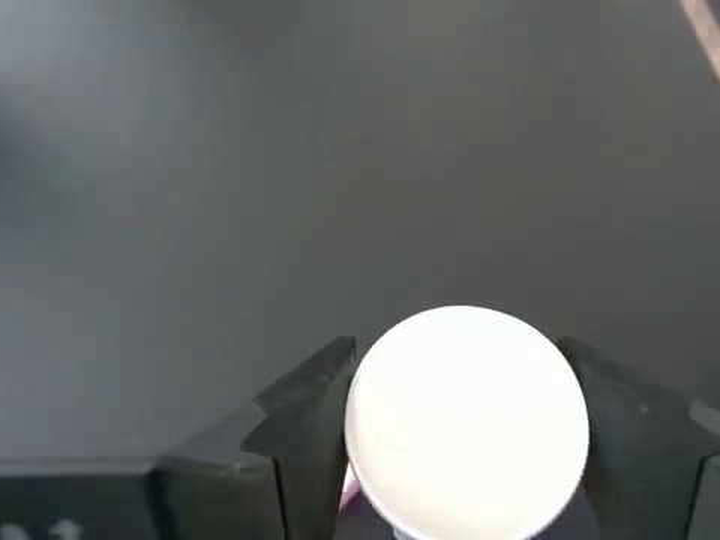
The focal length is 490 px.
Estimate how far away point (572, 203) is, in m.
0.214
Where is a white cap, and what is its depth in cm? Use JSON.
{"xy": [465, 417], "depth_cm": 8.6}
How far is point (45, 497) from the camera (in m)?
0.036
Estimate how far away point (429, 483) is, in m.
0.081
